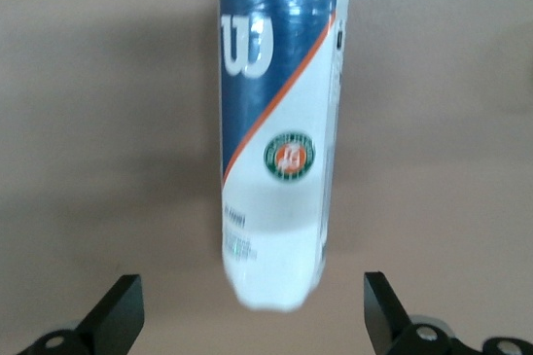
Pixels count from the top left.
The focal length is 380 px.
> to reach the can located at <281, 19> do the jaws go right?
Yes.
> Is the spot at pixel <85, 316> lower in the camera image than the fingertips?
Yes.
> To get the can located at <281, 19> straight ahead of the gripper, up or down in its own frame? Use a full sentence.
For pointing at the can located at <281, 19>, the required vertical shift in the tool frame is up.
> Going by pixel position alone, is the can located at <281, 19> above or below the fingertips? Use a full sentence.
The can located at <281, 19> appears above the fingertips in the photo.
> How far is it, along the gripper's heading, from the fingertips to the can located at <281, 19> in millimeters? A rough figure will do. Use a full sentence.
To be level with the can located at <281, 19>, the gripper must still advance 43mm.
